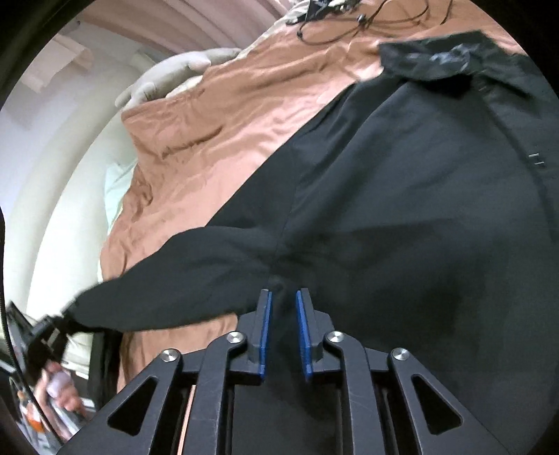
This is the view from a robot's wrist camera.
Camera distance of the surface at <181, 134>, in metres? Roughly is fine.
Roughly 0.50 m from the viewpoint.

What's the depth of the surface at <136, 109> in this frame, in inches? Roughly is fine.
21 in, roughly.

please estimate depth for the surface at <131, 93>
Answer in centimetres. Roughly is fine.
I'd estimate 60 cm.

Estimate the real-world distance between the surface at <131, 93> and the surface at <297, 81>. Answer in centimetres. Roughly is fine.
I get 83 cm.

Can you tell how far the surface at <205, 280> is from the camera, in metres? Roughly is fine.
That's 0.17 m.

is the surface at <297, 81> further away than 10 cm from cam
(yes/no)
yes

